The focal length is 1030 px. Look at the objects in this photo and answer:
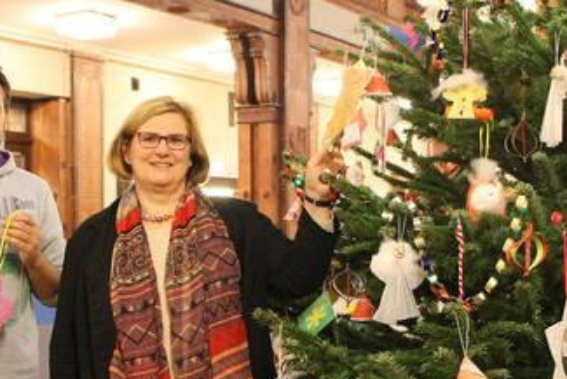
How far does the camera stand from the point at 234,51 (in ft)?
41.9

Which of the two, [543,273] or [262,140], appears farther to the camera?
[262,140]

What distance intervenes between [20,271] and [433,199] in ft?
3.34

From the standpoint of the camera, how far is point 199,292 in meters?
2.07

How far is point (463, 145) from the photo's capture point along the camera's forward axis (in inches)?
81.8

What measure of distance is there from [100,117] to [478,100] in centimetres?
1355

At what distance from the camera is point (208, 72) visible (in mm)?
17653

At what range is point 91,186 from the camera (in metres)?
15.1

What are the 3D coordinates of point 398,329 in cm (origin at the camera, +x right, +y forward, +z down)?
(22, 196, 27)

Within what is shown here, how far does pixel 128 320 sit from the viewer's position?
82.1 inches

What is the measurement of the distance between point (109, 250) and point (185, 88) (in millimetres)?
15351

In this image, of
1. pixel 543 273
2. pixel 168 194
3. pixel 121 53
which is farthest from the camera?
pixel 121 53

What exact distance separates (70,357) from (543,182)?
1.05 m

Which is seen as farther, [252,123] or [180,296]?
[252,123]

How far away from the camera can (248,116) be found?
1304cm

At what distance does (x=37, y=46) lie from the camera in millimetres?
14197

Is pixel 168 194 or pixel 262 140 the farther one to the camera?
pixel 262 140

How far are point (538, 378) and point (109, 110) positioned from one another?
14.2 meters

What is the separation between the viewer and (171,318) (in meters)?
2.08

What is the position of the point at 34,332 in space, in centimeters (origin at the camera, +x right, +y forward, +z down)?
(-61, 248, 35)

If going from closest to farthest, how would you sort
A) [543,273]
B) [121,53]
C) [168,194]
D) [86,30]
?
[543,273]
[168,194]
[86,30]
[121,53]

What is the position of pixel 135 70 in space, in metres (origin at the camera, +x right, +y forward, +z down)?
(-2.28, 16.06, -1.81)

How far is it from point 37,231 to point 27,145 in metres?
12.9
